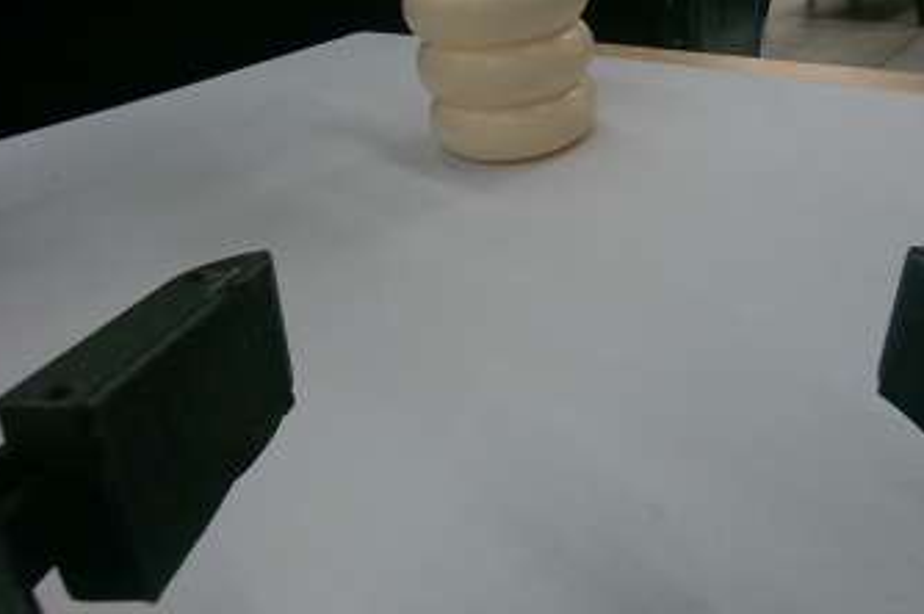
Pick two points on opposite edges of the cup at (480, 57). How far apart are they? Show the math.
Physical size ≈ 9.5 cm
Edges: (418, 60), (589, 53)
Size in the image = √((589 − 418)² + (60 − 53)²) = 171 px
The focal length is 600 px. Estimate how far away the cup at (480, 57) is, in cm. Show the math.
Depth = focal length × physical size / size in the image = 600 × 9.5 / 171 = 33.3 cm
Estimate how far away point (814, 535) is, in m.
0.144
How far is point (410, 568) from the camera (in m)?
0.151
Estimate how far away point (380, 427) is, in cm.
19.2
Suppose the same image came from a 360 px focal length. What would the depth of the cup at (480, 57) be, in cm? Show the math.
Depth = focal length × physical size / size in the image = 360 × 9.5 / 171 = 20.0 cm
